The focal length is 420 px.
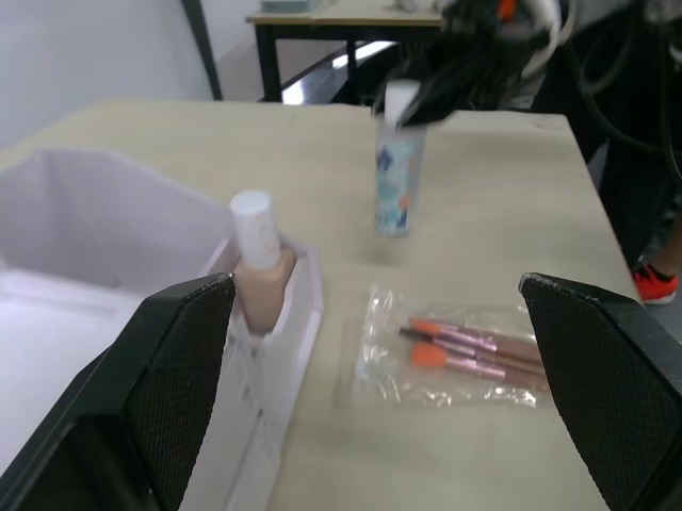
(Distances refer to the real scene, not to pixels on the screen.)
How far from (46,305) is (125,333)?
14.3 centimetres

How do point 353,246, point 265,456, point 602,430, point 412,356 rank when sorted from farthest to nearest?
1. point 353,246
2. point 412,356
3. point 265,456
4. point 602,430

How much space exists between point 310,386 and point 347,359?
0.033 metres

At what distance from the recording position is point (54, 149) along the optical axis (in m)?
0.270

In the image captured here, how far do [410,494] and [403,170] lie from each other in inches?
7.86

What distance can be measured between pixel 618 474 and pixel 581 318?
0.026 meters

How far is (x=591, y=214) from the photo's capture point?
0.420 metres

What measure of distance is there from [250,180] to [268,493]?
36.7 centimetres

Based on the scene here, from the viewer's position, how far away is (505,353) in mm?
280

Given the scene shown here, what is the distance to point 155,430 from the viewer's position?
2.44 inches

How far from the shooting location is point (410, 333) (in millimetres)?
296

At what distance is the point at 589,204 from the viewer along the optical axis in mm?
434

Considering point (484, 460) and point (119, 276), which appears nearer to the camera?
point (484, 460)

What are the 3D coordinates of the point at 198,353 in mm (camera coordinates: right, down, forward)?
(-26, 19, 78)

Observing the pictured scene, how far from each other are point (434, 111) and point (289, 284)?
0.139 meters

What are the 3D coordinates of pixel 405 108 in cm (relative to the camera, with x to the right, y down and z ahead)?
(3.9, -8.8, 25.7)

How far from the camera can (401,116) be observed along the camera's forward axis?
260 mm

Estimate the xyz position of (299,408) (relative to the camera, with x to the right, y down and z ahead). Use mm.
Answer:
(-26, 100, 268)

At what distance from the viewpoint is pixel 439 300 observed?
1.090 feet

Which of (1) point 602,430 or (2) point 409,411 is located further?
(2) point 409,411

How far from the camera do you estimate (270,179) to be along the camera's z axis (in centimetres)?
50.9

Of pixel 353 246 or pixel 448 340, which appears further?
pixel 353 246

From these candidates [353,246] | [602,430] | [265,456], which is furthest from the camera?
[353,246]
